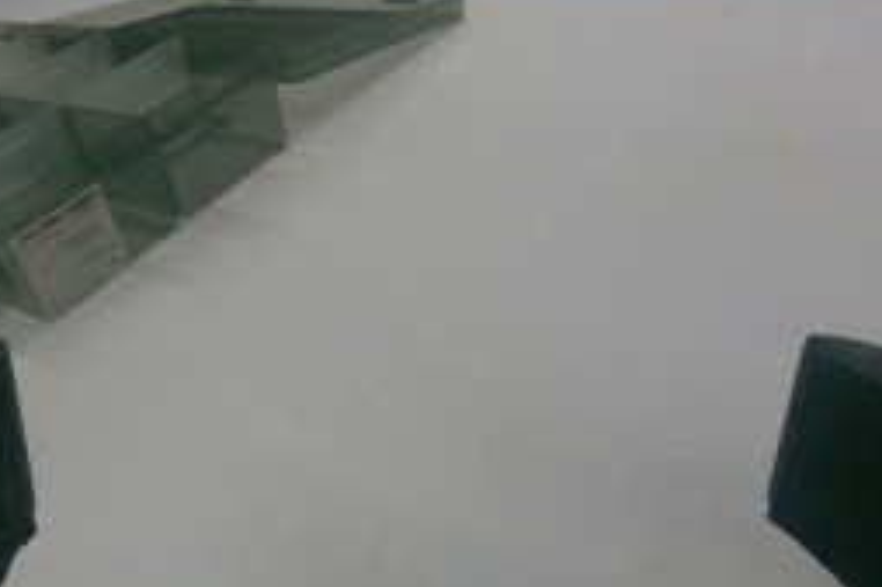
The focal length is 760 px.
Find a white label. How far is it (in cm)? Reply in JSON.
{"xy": [67, 248], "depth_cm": 23.6}
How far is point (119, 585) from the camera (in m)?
0.163
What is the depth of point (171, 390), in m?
0.207
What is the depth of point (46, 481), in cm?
19.0
